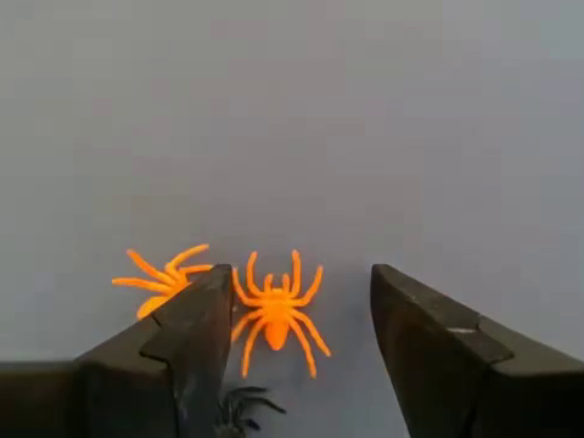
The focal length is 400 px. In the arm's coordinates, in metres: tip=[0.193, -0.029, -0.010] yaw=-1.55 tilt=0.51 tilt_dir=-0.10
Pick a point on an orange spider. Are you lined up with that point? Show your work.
Orange spider: at (274, 314)
Spot straight below the gripper: (301, 286)
Gap right in the picture ≈ -0.008 m
Gap up in the picture ≈ -0.008 m
Picture right, in the arm's axes = (cos(yaw), sin(yaw)) = (cos(-1.55), sin(-1.55)) = (0.021, -1.000)
Picture up, in the arm's axes = (-sin(yaw), cos(yaw)) = (1.000, 0.021)
Move = gap right × picture right + gap up × picture up = -0.008 × (0.021, -1.000) + (-0.008) × (1.000, 0.021) = (-0.008, 0.008) m
Goal = tip + move = (0.193, -0.029) + (-0.008, 0.008) = (0.185, -0.021) m
Distance to move = √((-0.008)² + 0.008²) = 0.011 m
Lined up (within 0.02 m)? 0.011 < 0.02, so yes
